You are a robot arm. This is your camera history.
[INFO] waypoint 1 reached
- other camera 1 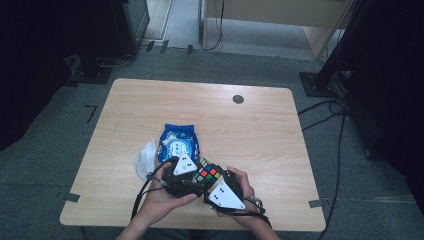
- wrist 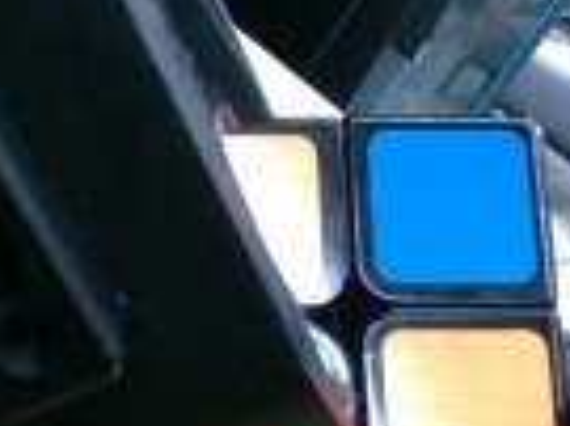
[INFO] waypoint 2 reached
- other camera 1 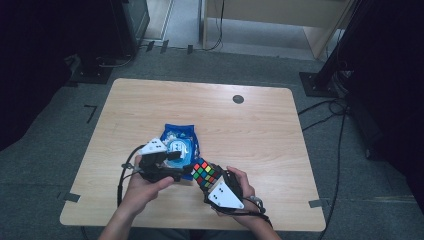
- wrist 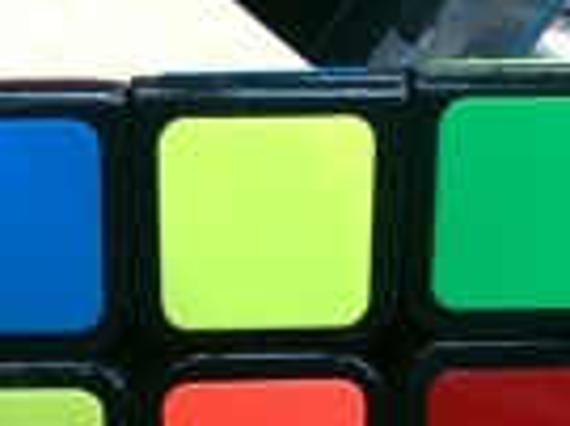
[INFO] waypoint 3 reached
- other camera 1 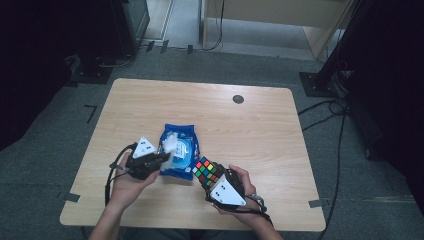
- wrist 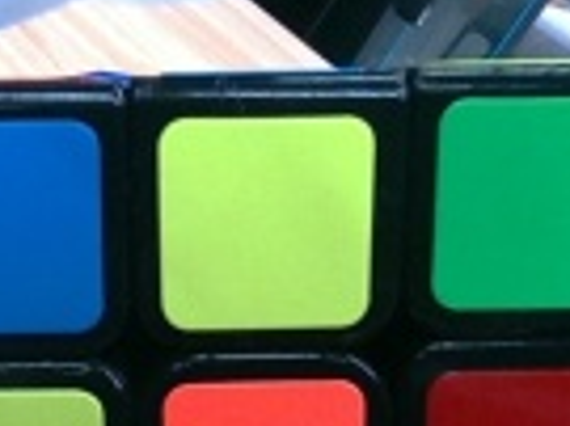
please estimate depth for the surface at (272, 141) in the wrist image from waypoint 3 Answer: The depth is 2.8 inches.
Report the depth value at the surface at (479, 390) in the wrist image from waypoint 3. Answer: Around 3.0 inches.
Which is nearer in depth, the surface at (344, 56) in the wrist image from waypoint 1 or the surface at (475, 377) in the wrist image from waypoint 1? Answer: The nearer one is the surface at (475, 377) in the wrist image from waypoint 1.
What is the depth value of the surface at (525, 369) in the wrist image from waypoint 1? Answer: Roughly 3.3 inches from the viewpoint.
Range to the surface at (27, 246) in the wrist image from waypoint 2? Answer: I'd say 2.7 inches.
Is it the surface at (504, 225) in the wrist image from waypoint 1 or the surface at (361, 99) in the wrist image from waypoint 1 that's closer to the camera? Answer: The surface at (504, 225) in the wrist image from waypoint 1 is closer.
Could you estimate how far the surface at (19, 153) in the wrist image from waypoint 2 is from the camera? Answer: 2.7 inches, roughly.
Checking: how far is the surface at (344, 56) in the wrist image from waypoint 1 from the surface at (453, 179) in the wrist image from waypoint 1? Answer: Straight line: 57.8 inches.
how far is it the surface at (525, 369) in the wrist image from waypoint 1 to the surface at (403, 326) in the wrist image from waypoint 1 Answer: Estimated: 0.4 inches.
